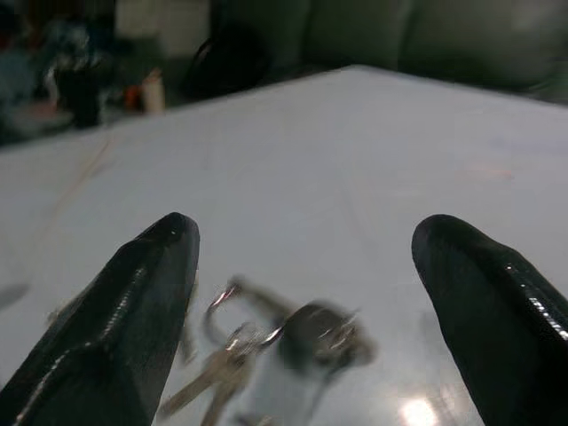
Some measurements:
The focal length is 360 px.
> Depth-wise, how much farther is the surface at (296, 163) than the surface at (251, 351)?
about 20.1 centimeters
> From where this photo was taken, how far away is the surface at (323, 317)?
about 18.4 centimeters
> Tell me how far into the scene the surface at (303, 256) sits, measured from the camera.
about 24.1 centimeters
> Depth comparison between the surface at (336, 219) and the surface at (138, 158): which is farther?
the surface at (138, 158)
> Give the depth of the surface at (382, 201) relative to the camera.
about 31.4 centimeters
